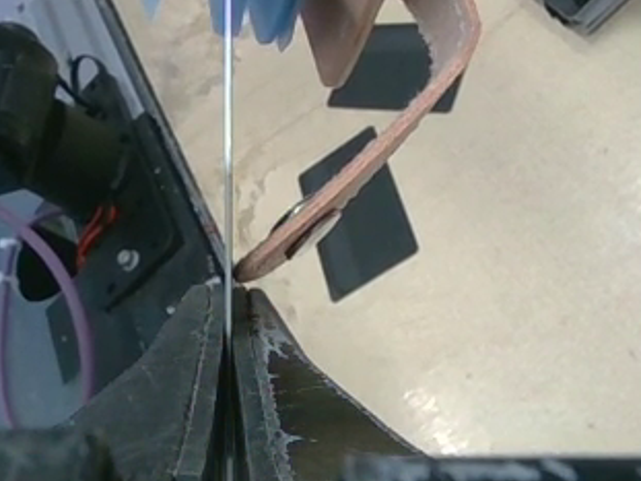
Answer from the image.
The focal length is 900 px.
Point (34, 372) lies at roughly 57.9 centimetres from the camera.
Seen from the camera, point (549, 1) lies at a depth of 42.0 centimetres.
Of the pair point (170, 294) and point (532, 108), the one farther out is point (170, 294).
